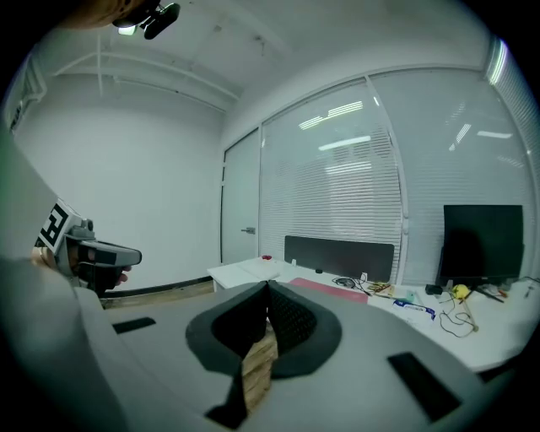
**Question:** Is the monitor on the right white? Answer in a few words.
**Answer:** No, it's black.

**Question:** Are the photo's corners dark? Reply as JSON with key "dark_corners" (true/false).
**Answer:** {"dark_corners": true}

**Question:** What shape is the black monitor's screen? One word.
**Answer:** Rectangular

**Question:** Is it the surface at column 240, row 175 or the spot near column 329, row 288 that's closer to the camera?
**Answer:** The spot near column 329, row 288, I think.

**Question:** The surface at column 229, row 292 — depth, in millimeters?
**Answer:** It's roughly 87mm from the lens.

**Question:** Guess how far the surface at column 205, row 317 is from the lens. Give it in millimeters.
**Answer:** Roughly 52mm from the viewpoint.

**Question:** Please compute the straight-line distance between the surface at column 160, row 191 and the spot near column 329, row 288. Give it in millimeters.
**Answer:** I get 2148mm.

